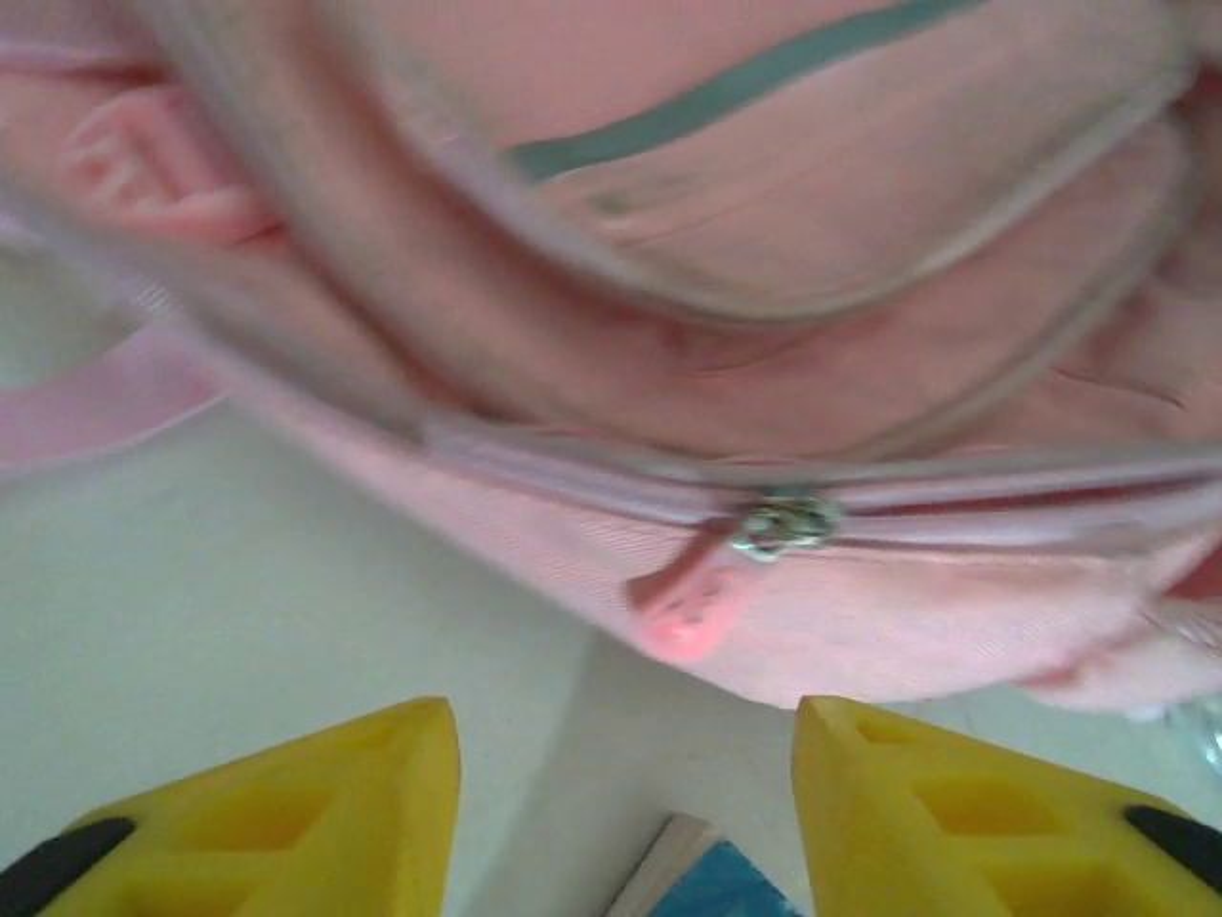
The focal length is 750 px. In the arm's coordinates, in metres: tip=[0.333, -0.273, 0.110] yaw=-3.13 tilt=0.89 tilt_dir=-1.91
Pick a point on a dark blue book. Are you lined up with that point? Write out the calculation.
Dark blue book: at (694, 874)
Where the gripper would land if lowered vertically: (465, 743)
Error right in the image: about 0.048 m
Error up in the image: about -0.028 m
Image right, in the arm's axes = (cos(yaw), sin(yaw)) = (cos(-3.13), sin(-3.13)) = (-1.000, -0.012)
Image up, in the arm's axes = (-sin(yaw), cos(yaw)) = (0.012, -1.000)
Move = error right * image right + error up * image up = 0.048 * (-1.000, -0.012) + (-0.028) * (0.012, -1.000) = (-0.048, 0.027) m
Target = tip + move = (0.333, -0.273) + (-0.048, 0.027) = (0.285, -0.246) m
Length of the move = sqrt((-0.048)^2 + 0.027^2) = 0.055 m
Lined up (within 0.02 m)? 0.055 >= 0.02, so no
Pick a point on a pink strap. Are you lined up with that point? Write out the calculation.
Pink strap: at (138, 390)
Where the gripper would land if lowered vertically: (465, 743)
Error right in the image: about -0.080 m
Error up in the image: about 0.074 m
Image right, in the arm's axes = (cos(yaw), sin(yaw)) = (cos(-3.13), sin(-3.13)) = (-1.000, -0.012)
Image up, in the arm's axes = (-sin(yaw), cos(yaw)) = (0.012, -1.000)
Move = error right * image right + error up * image up = -0.080 * (-1.000, -0.012) + 0.074 * (0.012, -1.000) = (0.081, -0.073) m
Target = tip + move = (0.333, -0.273) + (0.081, -0.073) = (0.414, -0.346) m
Length of the move = sqrt(0.081^2 + (-0.073)^2) = 0.109 m
Lined up (within 0.02 m)? 0.109 >= 0.02, so no
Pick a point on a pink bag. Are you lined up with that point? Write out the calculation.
Pink bag: at (655, 333)
Where the gripper would land if lowered vertically: (465, 743)
Error right in the image: about 0.019 m
Error up in the image: about 0.076 m
Image right, in the arm's axes = (cos(yaw), sin(yaw)) = (cos(-3.13), sin(-3.13)) = (-1.000, -0.012)
Image up, in the arm's axes = (-sin(yaw), cos(yaw)) = (0.012, -1.000)
Move = error right * image right + error up * image up = 0.019 * (-1.000, -0.012) + 0.076 * (0.012, -1.000) = (-0.018, -0.076) m
Target = tip + move = (0.333, -0.273) + (-0.018, -0.076) = (0.315, -0.349) m
Length of the move = sqrt((-0.018)^2 + (-0.076)^2) = 0.078 m
Lined up (within 0.02 m)? 0.078 >= 0.02, so no
